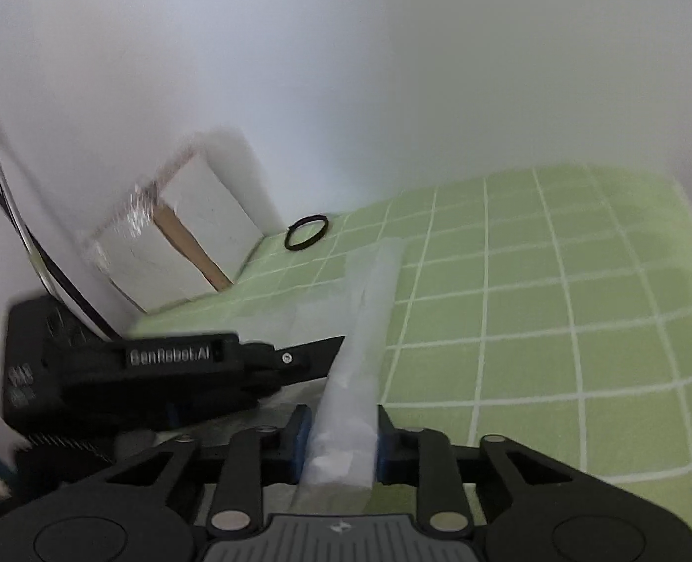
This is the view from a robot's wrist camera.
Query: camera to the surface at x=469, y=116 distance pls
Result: 34.5 cm
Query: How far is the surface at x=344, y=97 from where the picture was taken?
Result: 37.2 cm
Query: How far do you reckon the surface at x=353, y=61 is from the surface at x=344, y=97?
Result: 4.4 cm
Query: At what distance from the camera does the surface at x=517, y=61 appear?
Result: 29.3 cm
